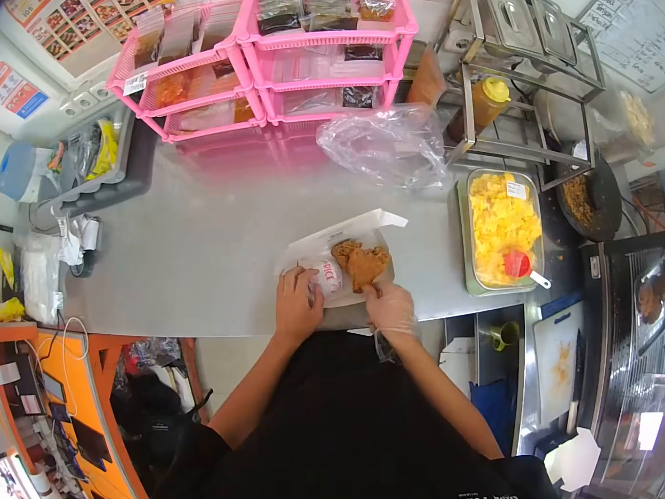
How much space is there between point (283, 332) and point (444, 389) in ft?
1.01

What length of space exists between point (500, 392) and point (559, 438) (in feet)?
1.28

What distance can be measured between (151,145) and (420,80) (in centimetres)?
83.1

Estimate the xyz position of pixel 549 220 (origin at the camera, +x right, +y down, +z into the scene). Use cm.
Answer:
(63.6, -9.0, 67.3)

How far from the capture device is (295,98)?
711 mm

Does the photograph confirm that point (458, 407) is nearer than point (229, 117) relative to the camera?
Yes

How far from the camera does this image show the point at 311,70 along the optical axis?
0.56 m

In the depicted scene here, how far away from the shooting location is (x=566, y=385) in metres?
0.58

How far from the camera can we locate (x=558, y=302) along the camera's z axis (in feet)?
2.03

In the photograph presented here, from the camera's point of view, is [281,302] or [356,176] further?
[356,176]

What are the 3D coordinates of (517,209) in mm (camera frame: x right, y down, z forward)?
(440, -101, 586)

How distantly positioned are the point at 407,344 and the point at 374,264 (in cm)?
17.6

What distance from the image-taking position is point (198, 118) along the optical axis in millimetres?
698

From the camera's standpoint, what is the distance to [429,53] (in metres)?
0.51

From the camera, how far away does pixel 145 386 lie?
1138 millimetres

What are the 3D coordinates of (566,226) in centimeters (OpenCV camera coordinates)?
(70.5, -7.4, 66.2)

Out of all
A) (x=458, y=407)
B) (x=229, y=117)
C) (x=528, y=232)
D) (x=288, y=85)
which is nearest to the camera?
(x=458, y=407)

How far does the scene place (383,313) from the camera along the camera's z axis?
0.48m

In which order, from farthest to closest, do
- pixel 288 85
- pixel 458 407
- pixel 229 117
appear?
pixel 229 117
pixel 288 85
pixel 458 407

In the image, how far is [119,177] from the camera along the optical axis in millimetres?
634

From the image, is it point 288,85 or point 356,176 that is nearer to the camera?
point 288,85

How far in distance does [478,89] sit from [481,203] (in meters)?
0.26

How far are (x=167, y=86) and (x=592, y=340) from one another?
1.35 meters
